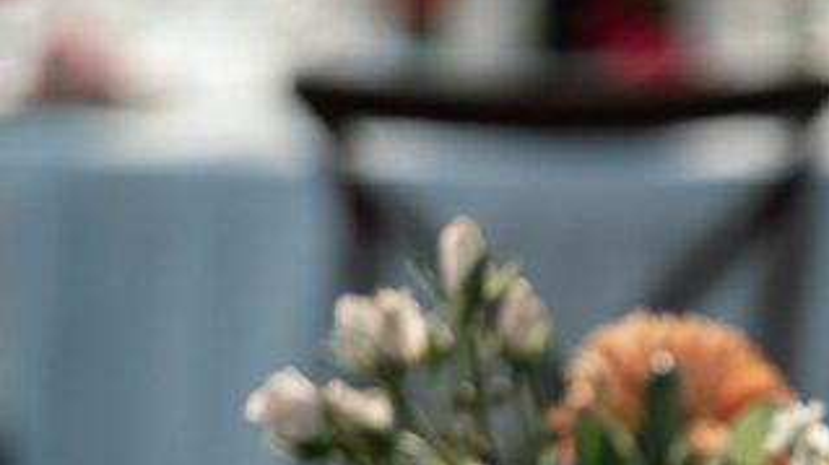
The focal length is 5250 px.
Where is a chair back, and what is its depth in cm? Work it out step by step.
Location: (591, 118)
Edge pixels: (310, 113), (809, 203)
Size in the image = sqrt((809 - 310)^2 + (203 - 113)^2) = 507 px
Actual size ≈ 40.5 cm
Depth = focal length * actual size / size in the image = 5250 * 40.5 / 507 = 419.4 cm
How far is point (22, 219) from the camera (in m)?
4.353
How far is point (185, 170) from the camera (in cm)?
434.8
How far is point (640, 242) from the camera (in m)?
4.367
